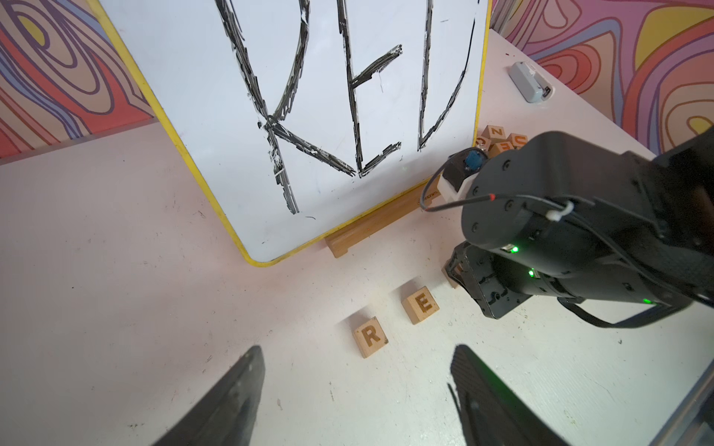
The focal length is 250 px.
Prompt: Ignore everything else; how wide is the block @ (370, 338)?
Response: 3.2cm

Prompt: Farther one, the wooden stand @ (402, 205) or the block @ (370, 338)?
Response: The wooden stand.

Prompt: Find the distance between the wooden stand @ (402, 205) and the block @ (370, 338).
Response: ~16.3cm

